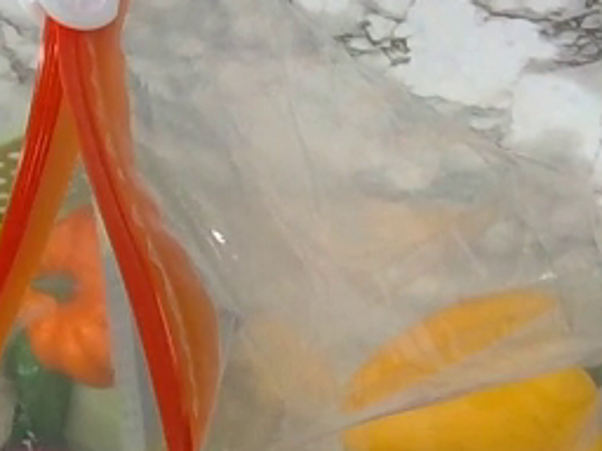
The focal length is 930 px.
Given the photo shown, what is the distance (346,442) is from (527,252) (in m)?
0.112

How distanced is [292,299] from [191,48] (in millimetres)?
138

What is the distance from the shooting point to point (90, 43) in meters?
0.136

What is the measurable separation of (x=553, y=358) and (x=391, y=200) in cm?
11.0

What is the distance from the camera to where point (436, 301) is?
0.367 metres

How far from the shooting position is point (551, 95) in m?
0.370

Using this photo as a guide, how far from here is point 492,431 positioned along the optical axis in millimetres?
288

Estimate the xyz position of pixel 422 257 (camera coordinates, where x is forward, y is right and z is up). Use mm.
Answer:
(377, 48, -14)

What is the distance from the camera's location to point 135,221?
131 mm

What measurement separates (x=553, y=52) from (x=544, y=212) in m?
0.061

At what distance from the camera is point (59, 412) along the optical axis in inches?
16.17

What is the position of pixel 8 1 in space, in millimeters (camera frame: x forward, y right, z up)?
(516, -161, 122)

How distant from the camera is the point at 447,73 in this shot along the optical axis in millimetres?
391

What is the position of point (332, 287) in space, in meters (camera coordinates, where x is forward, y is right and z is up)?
(0.383, 0.013, -0.026)

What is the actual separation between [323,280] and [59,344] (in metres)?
0.121

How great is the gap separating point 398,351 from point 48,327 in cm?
16.7

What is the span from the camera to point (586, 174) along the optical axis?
1.178ft

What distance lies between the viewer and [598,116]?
360 millimetres
